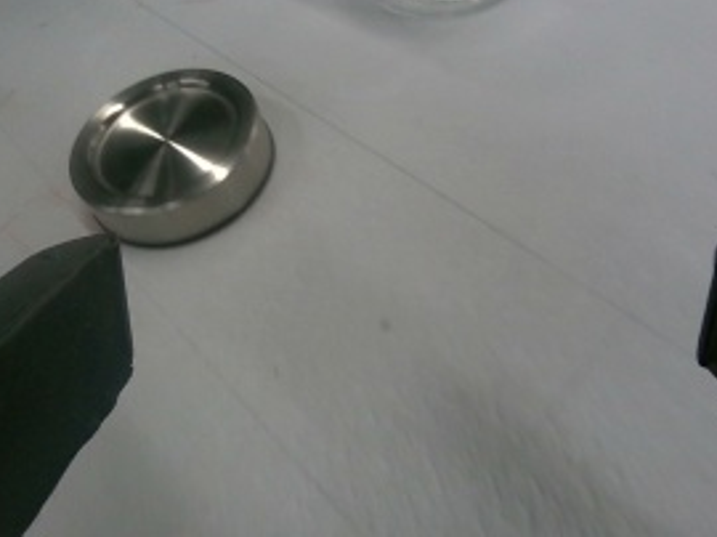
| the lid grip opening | 2.7 inches |
